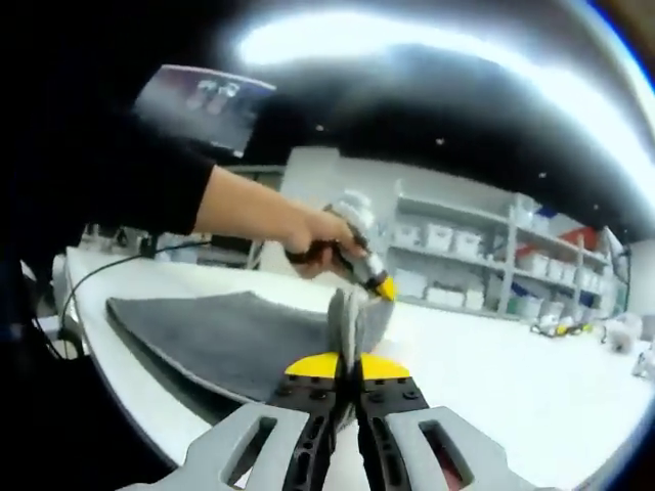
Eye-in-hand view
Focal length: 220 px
**Which one's nearer, pixel (315, 152) or pixel (521, 302)?**
Pixel (521, 302).

**Depth of pixel (160, 279) from the viewer in metres? No need to be exact.**
0.4 m.

**Can you measure pixel (160, 279) to pixel (347, 149) in metres? No need to be exact.**
Somewhere around 3.2 m.

**Please give distance of pixel (195, 100) from pixel (521, 302). (in metres) No need to be exact.**
Straight line: 3.6 m.

**Taking 0.26 m as the threshold, is pixel (195, 100) beyond it from the camera?**
yes

**How far are pixel (200, 100) and pixel (315, 152) from each other in metres? No need to be exact.**
approx 2.7 m

